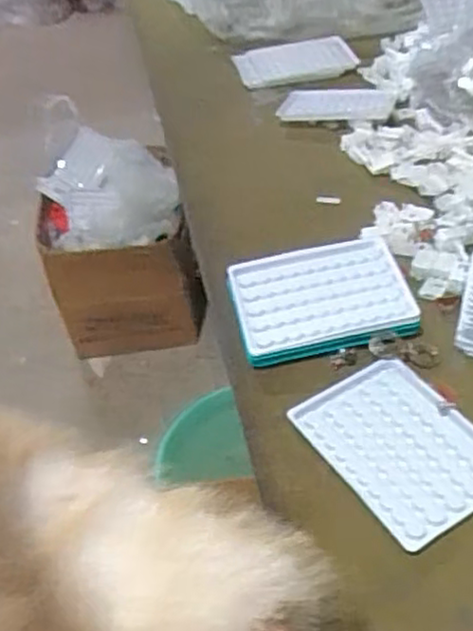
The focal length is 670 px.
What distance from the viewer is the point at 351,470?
416mm

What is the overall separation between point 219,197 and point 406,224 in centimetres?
45.6

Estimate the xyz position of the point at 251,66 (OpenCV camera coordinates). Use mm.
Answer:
(22, -310, 882)

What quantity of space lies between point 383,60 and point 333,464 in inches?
24.64

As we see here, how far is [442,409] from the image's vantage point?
44.0 cm

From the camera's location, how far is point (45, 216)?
4.689 ft

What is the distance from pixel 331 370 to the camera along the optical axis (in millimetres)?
486

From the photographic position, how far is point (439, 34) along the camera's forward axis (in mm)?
781

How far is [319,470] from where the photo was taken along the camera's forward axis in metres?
0.423

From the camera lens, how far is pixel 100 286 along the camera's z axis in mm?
1408

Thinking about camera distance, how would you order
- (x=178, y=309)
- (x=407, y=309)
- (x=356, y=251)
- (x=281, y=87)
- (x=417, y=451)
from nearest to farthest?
1. (x=417, y=451)
2. (x=407, y=309)
3. (x=356, y=251)
4. (x=281, y=87)
5. (x=178, y=309)

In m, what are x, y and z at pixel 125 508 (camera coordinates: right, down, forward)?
(-0.049, 0.085, 0.298)

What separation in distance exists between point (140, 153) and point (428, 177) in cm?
80.6

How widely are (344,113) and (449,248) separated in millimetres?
279

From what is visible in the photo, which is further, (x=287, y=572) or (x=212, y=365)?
(x=212, y=365)

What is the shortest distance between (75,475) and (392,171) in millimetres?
476

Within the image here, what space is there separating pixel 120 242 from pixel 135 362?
0.308 metres

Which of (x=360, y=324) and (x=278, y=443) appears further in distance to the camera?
(x=360, y=324)

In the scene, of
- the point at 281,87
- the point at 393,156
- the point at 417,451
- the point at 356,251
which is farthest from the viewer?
the point at 281,87

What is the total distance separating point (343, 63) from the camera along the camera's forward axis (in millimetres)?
873

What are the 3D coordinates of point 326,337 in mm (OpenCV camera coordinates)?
(66, 16, 491)

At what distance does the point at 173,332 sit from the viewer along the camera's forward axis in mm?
1492
